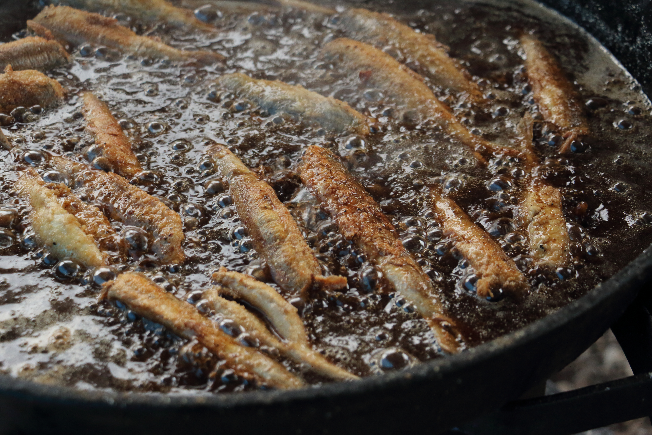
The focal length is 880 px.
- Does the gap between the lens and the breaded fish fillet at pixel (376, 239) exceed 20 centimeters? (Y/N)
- Y
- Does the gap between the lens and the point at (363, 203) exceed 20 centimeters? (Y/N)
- Y
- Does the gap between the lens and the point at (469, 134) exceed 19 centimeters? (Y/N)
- Y
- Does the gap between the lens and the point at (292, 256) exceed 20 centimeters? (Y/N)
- Y
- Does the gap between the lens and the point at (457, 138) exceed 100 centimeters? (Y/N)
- N
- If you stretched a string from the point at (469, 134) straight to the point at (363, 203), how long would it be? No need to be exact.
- Approximately 0.09 meters.
